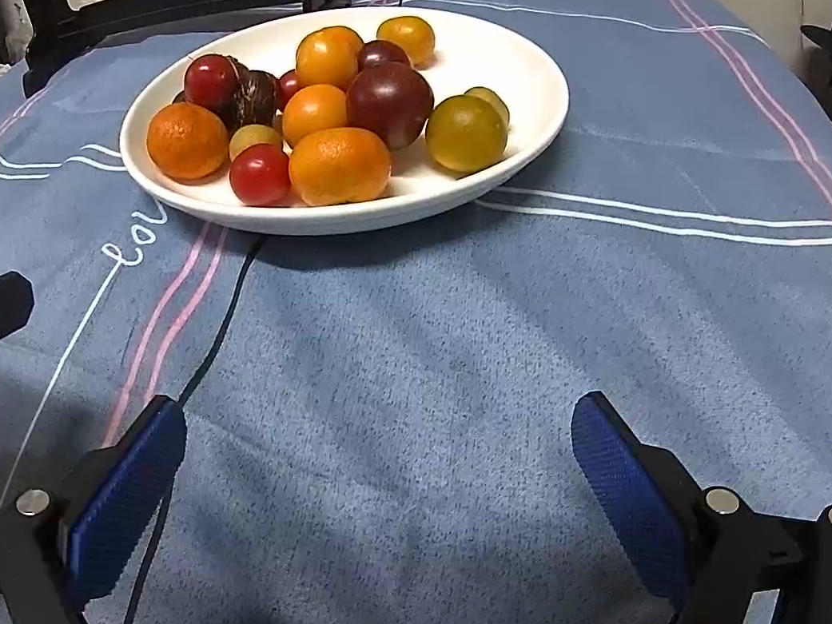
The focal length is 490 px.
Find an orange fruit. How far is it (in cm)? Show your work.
Pixel: (335, 165)
Endpoints: (289, 171), (391, 160)
Apparent size = sqrt((391 - 289)^2 + (171 - 160)^2) = 103 px
True size: about 4.3 cm
Distance = focal length * true size / apparent size = 490 * 4.3 / 103 = 20.5 cm
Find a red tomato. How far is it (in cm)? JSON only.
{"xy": [259, 173], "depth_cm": 21.0}
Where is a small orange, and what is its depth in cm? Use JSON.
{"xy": [330, 50], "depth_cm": 27.5}
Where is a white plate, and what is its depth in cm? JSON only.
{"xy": [472, 50], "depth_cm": 31.7}
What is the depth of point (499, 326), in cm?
17.8
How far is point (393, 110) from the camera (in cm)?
21.1
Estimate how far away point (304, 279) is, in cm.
20.4
